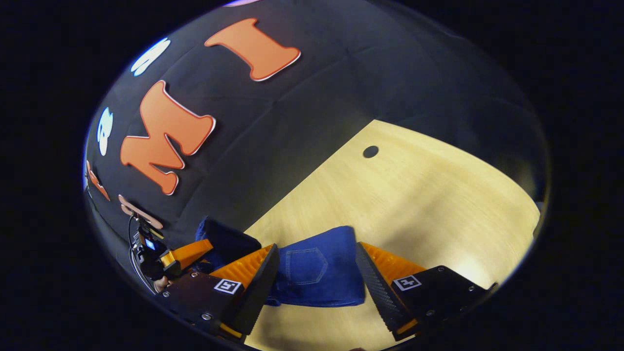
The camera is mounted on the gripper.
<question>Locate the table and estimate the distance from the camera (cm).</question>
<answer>(414, 195), 26.5 centimeters</answer>
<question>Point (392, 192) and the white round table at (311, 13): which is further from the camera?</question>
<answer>Not in the image.</answer>
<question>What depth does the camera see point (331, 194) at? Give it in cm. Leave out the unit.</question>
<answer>44.8</answer>
